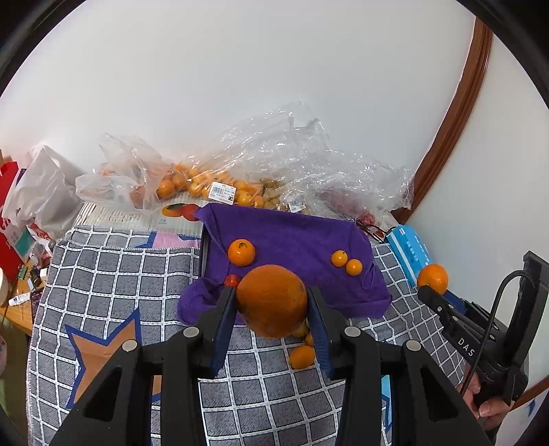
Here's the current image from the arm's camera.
<question>So how far away from us is the mandarin at 241,252 in this picture?</question>
<answer>31.5 cm</answer>
<question>For the purple cloth at 294,230 and the grey checked tablecloth at 119,274, which is farther from the camera?</question>
<answer>the purple cloth</answer>
<question>What distance separates the small red fruit at 231,280 from the camera?</question>
<answer>29.1 cm</answer>
<question>In this image, which is closer: the spot at pixel 262,274 or the spot at pixel 328,212?</question>
<answer>the spot at pixel 262,274</answer>
